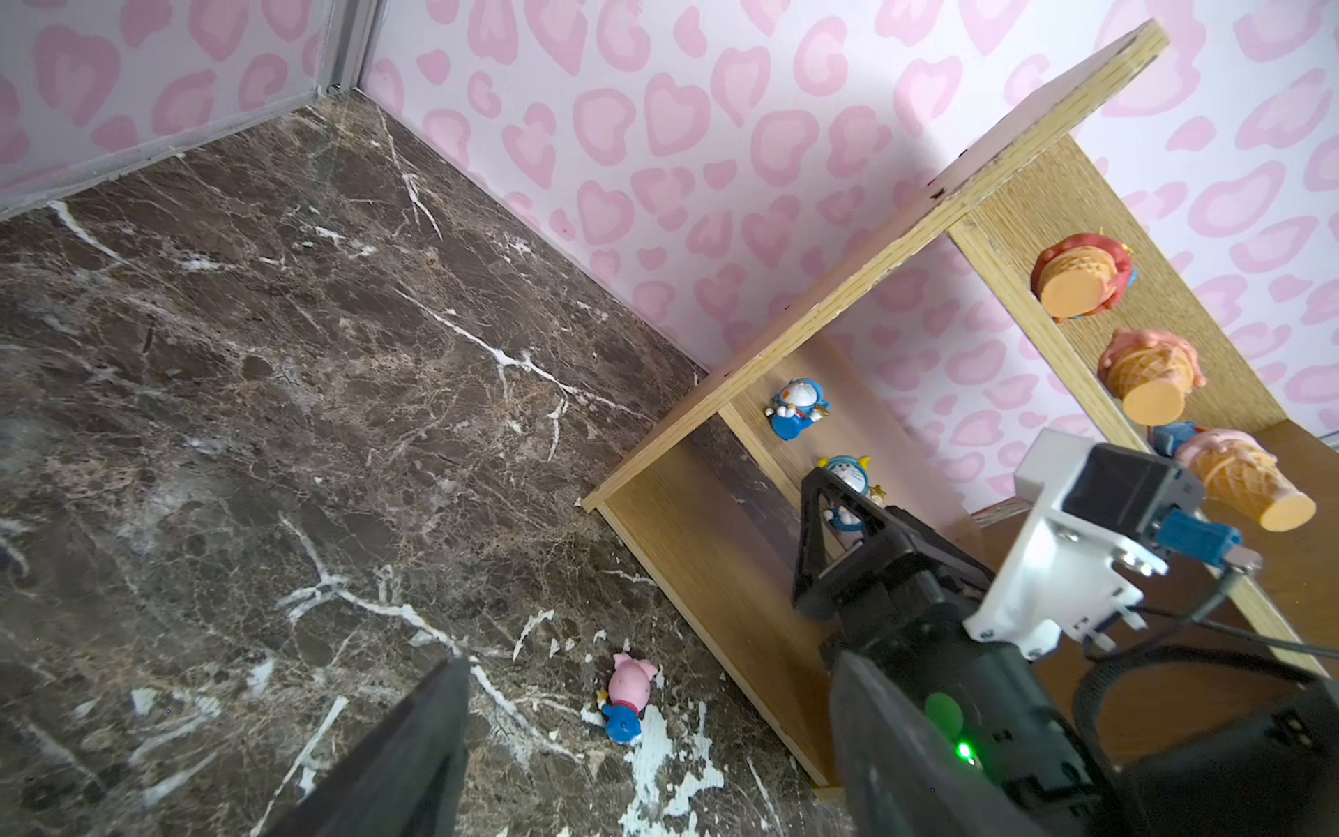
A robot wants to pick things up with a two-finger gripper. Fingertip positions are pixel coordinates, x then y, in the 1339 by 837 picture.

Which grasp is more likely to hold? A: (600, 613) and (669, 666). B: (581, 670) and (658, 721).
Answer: B

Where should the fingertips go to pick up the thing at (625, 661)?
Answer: [[593, 681], [645, 715]]

